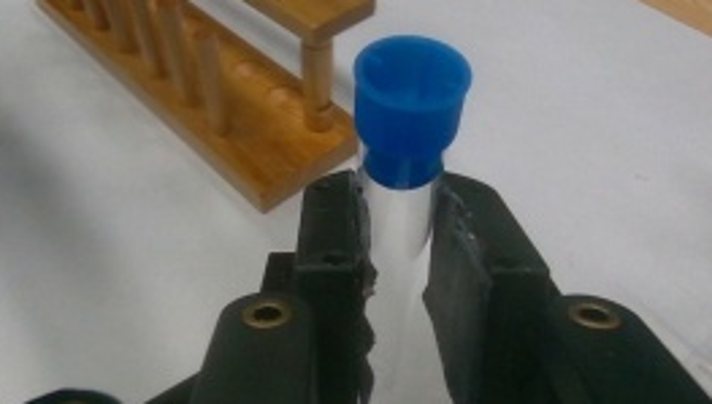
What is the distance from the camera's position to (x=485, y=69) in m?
0.353

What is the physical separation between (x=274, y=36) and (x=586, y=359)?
0.334 meters

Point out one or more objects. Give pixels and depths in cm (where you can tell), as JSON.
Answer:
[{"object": "blue cap", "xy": [412, 104], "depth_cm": 6.7}, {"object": "wooden rack", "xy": [212, 17]}]

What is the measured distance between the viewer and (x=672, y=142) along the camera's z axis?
31.7cm

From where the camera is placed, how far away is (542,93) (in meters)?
0.340

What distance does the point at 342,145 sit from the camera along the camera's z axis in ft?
0.943

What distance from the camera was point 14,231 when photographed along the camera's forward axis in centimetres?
25.9

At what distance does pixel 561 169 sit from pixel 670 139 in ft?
0.225

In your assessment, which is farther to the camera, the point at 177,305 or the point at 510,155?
the point at 510,155

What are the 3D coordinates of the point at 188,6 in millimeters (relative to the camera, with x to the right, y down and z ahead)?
(-102, -118, 351)

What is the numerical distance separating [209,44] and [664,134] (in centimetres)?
24.2

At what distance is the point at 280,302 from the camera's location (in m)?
0.071

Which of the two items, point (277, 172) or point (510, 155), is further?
point (510, 155)

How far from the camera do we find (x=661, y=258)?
0.267 metres

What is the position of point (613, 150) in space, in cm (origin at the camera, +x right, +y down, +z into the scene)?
(13.5, -2.7, 31.2)

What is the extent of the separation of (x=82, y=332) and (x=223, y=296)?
0.056m

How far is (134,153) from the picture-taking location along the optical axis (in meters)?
0.295
